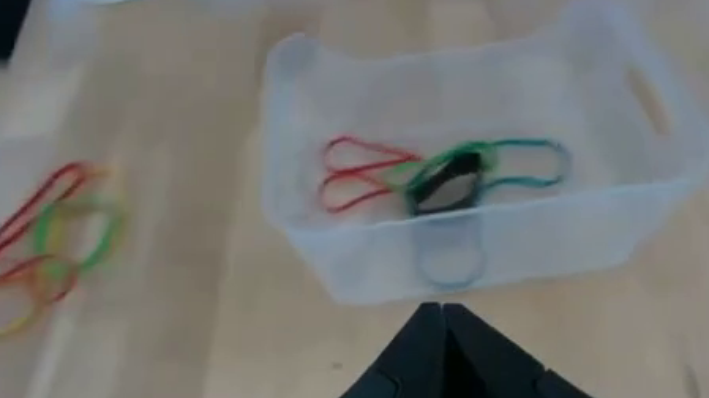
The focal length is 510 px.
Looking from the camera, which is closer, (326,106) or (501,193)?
(501,193)

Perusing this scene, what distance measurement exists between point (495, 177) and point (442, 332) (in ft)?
0.77

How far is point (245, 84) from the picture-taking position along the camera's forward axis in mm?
400

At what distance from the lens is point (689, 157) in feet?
0.73

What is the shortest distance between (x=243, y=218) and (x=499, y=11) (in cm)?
26.2

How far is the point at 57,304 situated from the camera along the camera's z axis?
0.30 metres

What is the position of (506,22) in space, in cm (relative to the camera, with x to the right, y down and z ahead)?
(12.0, -13.8, 40.3)

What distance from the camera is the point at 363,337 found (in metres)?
0.26

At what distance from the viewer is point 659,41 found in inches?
14.35

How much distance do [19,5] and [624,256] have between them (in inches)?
22.11

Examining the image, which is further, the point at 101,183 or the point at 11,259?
the point at 101,183

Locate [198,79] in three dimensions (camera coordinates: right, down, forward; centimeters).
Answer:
(-11.9, -9.1, 41.2)

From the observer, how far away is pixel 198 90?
1.324 ft

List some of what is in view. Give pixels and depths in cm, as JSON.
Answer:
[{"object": "bin", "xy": [476, 169], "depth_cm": 29.3}]

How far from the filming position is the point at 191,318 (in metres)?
0.28

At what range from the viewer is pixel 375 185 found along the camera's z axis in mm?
315

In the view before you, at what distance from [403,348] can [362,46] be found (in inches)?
14.14

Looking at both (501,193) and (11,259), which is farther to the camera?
(11,259)
